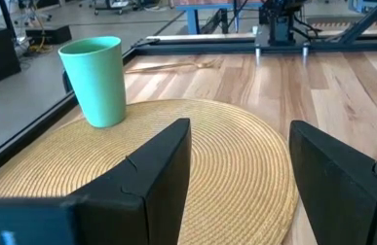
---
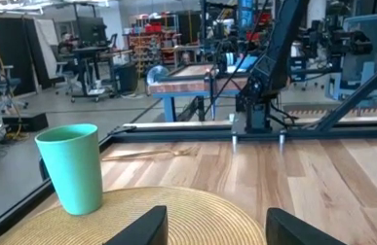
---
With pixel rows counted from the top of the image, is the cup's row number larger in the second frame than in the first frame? Yes.
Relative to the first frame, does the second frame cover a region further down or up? Up.
